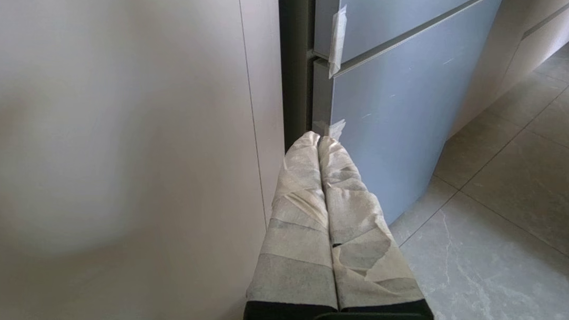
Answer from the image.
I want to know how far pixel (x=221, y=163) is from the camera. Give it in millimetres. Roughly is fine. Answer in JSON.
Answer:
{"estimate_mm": 601}
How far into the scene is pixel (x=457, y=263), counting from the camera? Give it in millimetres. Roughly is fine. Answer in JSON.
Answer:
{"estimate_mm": 1155}
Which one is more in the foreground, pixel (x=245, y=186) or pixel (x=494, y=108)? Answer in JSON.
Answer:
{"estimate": "pixel (x=245, y=186)"}
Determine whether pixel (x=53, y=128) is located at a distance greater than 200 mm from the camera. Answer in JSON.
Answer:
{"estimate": true}
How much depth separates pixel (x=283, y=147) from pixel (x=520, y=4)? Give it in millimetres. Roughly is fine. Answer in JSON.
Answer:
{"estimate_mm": 482}
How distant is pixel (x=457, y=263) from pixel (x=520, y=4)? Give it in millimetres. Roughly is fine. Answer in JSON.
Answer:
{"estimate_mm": 903}
